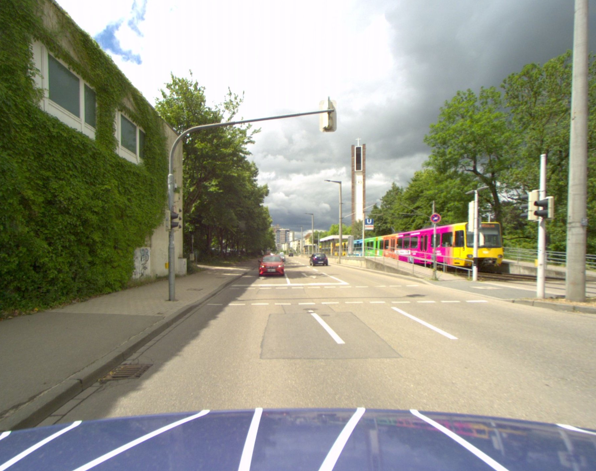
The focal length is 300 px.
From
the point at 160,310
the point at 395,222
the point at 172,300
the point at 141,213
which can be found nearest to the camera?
the point at 160,310

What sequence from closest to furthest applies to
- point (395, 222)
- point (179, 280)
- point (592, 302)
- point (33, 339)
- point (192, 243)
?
point (33, 339) < point (592, 302) < point (179, 280) < point (192, 243) < point (395, 222)

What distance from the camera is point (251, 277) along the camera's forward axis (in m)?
19.9

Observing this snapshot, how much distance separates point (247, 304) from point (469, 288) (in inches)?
353

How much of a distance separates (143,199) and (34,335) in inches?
351

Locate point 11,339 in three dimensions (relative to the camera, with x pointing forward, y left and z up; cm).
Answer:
(463, 510, -184)

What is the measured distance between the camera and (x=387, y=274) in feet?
63.1

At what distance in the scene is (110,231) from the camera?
31.1 feet

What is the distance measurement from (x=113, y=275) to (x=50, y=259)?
292 cm

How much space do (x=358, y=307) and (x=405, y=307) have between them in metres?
1.35

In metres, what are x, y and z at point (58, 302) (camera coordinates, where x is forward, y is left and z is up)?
(7.19, 6.40, -1.77)

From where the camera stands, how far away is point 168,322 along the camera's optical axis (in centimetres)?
658

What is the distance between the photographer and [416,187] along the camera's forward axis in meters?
43.7

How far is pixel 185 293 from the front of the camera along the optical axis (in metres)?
11.3

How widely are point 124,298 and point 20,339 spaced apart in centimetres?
487

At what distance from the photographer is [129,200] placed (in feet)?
36.8

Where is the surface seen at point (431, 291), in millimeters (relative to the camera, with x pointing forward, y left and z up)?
(12496, -5111, -2247)

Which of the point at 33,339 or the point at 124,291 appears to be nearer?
the point at 33,339

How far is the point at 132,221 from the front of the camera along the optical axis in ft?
38.0

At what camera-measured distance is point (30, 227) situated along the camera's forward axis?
691 centimetres

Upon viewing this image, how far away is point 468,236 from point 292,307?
17.5 meters

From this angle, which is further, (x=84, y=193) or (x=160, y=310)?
(x=84, y=193)

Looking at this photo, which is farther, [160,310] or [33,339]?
[160,310]
